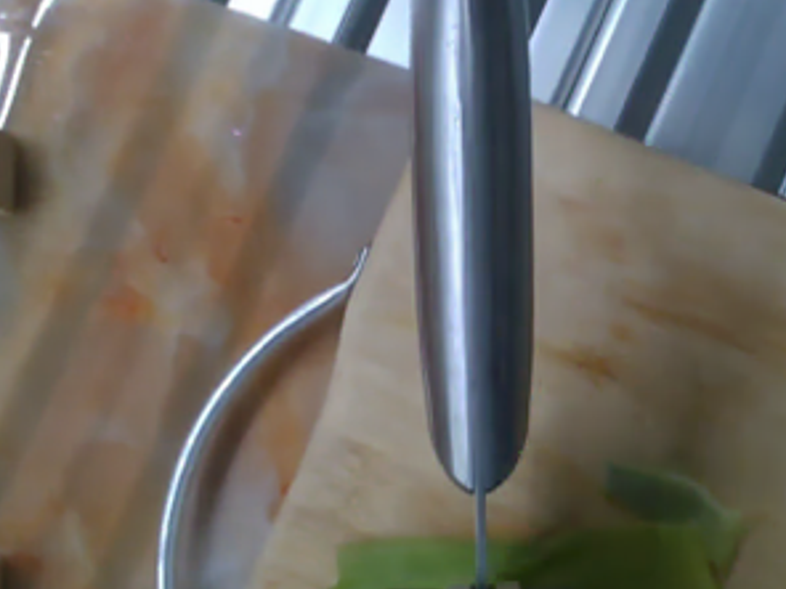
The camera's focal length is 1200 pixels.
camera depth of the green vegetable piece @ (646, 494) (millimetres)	298
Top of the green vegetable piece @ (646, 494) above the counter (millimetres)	20
